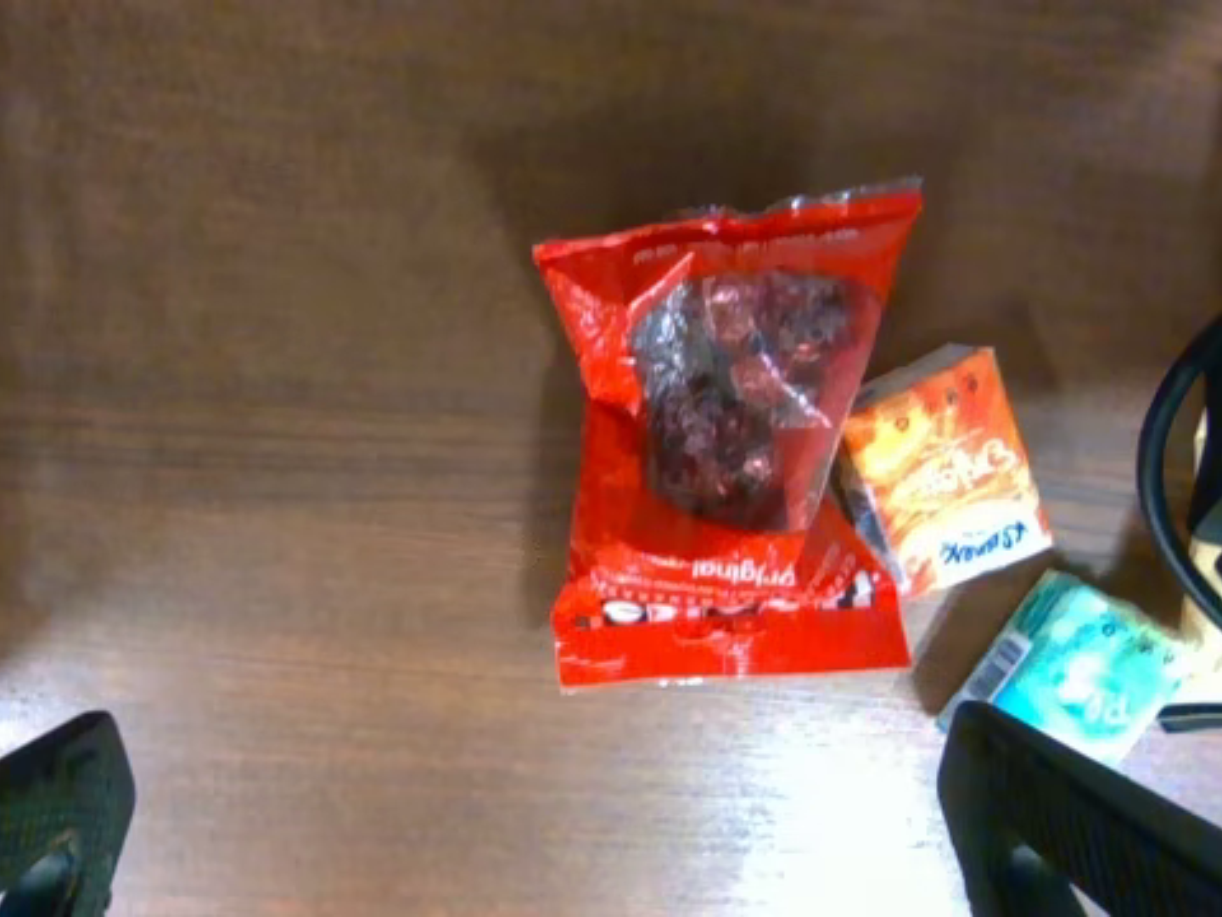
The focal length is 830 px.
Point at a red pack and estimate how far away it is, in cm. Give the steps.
Position in the image: (729, 584)
Edge pixels: (727, 216), (749, 674)
Apparent size = sqrt((749 - 727)**2 + (674 - 216)**2) = 459 px
Actual size ~ 14.3 cm
Depth = focal length * actual size / apparent size = 830 * 14.3 / 459 = 25.9 cm
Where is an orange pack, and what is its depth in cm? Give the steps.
Position in the image: (938, 485)
Edge pixels: (902, 371), (968, 577)
Apparent size = sqrt((968 - 902)**2 + (577 - 371)**2) = 216 px
Actual size ~ 7.4 cm
Depth = focal length * actual size / apparent size = 830 * 7.4 / 216 = 28.4 cm
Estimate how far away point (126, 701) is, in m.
0.297
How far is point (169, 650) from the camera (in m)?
0.294
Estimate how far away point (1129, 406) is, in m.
0.297
